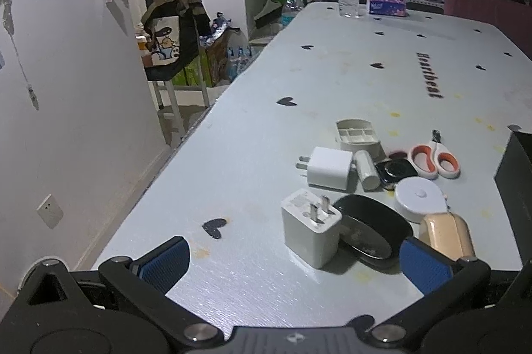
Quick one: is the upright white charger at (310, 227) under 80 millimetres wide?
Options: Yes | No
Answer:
Yes
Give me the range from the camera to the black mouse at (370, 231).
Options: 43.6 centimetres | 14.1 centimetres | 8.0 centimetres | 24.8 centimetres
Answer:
24.8 centimetres
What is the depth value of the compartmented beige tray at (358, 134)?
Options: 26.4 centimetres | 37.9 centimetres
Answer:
37.9 centimetres
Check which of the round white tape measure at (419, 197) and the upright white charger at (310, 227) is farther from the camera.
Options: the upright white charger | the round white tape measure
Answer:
the round white tape measure
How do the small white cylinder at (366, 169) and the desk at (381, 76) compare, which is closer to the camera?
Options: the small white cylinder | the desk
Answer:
the small white cylinder
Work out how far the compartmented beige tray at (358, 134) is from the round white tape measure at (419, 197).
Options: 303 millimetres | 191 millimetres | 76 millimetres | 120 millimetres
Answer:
120 millimetres
